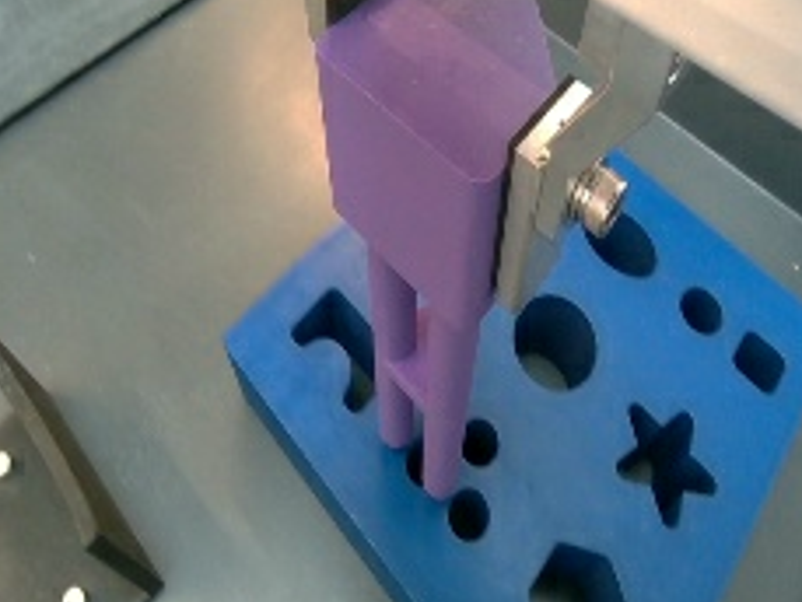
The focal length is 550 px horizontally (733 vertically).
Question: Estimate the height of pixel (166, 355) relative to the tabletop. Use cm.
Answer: It's 0.0 cm up.

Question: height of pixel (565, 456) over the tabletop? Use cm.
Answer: It's 5.1 cm up.

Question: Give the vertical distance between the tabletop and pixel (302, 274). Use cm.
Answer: It's 5.2 cm up.

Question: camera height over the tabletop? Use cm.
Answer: It's 29.7 cm up.

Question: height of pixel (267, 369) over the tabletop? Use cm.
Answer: It's 5.2 cm up.

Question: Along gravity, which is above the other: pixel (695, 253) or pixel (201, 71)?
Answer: Pixel (695, 253) is higher.

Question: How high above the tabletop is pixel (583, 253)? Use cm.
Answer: It's 5.1 cm up.

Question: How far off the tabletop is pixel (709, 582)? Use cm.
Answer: It's 5.1 cm up.

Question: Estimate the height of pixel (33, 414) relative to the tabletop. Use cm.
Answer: It's 5.6 cm up.

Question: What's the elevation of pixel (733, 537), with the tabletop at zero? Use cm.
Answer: It's 5.1 cm up.

